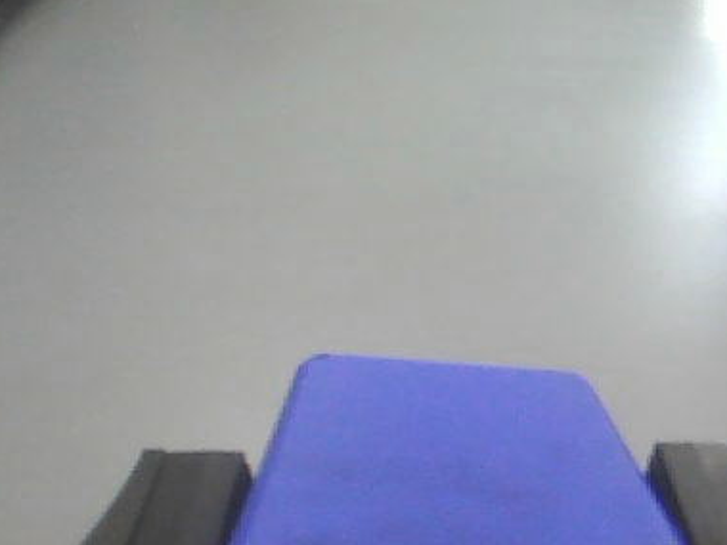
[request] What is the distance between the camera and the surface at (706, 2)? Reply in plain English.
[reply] From the lens, the surface at (706, 2) is about 2862 millimeters away.
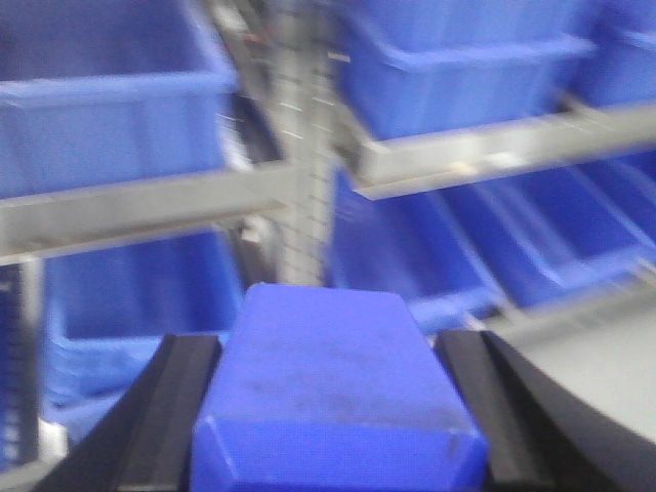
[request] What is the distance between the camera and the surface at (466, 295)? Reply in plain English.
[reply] From the lens, the surface at (466, 295) is about 1207 millimeters away.
